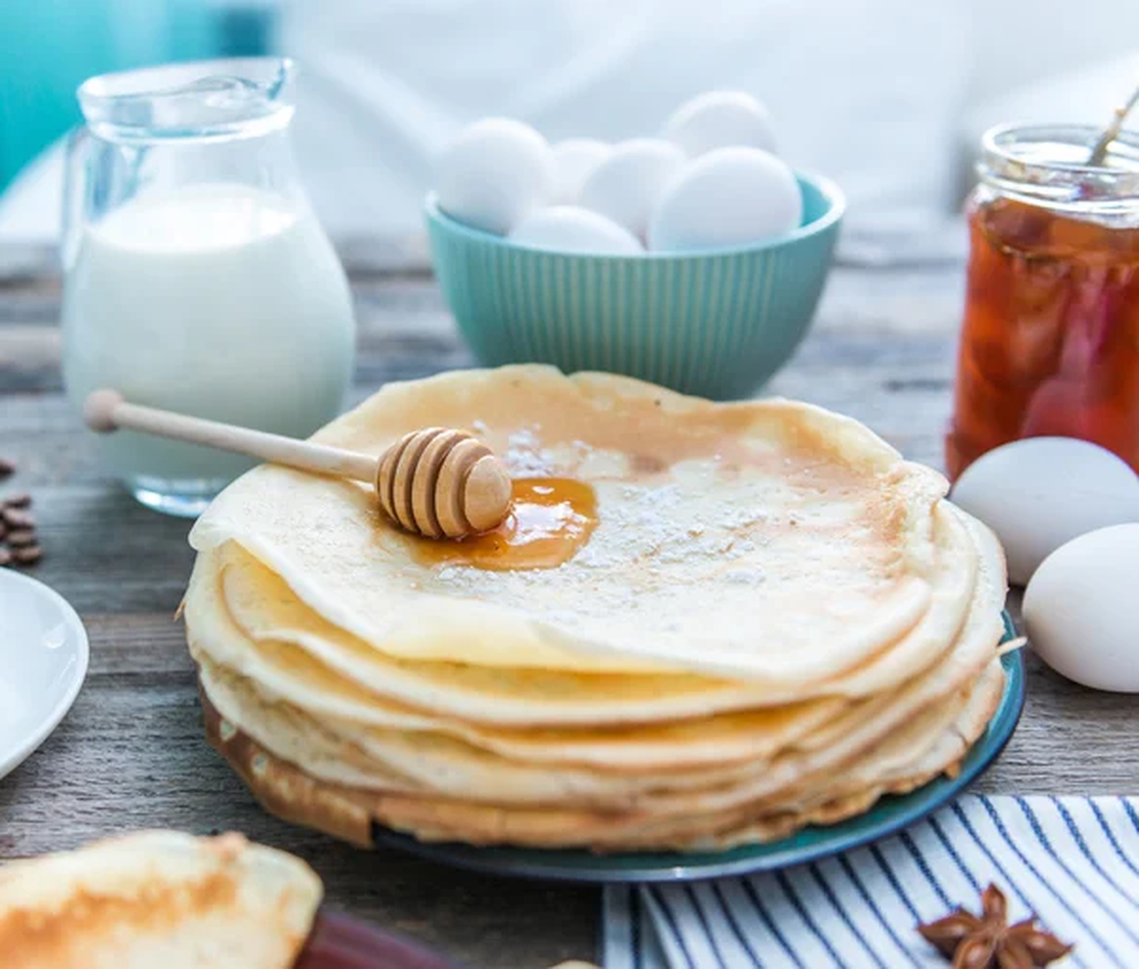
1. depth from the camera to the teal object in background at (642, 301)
0.675 m.
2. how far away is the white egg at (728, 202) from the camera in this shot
0.665 m.
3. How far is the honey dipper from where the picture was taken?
0.568 m.
